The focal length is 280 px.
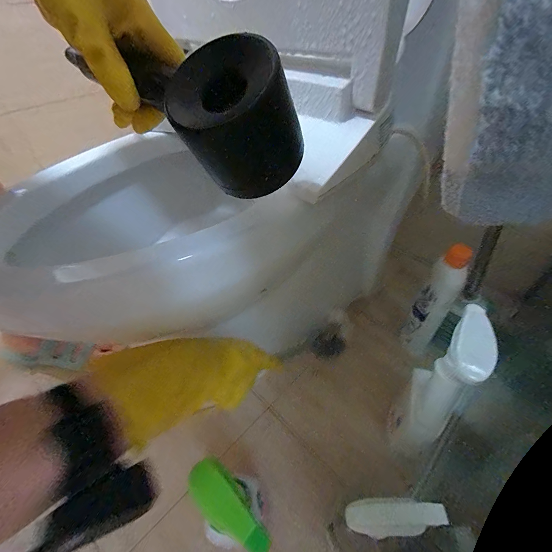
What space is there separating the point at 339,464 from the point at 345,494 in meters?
0.040

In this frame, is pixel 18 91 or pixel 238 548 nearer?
pixel 238 548

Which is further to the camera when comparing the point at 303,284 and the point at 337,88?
the point at 303,284

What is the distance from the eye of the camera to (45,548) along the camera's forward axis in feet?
0.584

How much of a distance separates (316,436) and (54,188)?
55.4 cm

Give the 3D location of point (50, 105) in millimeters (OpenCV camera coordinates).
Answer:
(-1038, -782, 1280)

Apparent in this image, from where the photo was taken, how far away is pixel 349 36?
0.817ft

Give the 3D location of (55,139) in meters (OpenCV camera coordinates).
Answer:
(-1.056, -0.653, 1.332)

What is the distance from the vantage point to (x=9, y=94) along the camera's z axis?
3.934 ft

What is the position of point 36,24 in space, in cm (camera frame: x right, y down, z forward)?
(-97.2, -102.1, 112.8)

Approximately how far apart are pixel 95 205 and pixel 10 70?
139.5 centimetres

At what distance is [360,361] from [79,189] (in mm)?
571

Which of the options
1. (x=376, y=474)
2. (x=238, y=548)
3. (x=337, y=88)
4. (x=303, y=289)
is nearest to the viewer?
(x=337, y=88)

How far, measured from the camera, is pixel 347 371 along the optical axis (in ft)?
1.880

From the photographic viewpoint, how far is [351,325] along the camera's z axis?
0.618 meters

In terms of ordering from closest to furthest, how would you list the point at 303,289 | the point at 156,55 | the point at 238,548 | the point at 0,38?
the point at 156,55, the point at 238,548, the point at 303,289, the point at 0,38

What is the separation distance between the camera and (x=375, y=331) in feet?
1.961

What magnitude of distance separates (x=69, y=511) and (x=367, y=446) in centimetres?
43.7

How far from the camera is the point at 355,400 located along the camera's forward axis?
1.764 ft

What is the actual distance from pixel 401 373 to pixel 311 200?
43.3cm

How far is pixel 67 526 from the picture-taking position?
0.624 ft

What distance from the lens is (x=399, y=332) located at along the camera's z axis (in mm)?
577

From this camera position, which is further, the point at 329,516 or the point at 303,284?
the point at 303,284
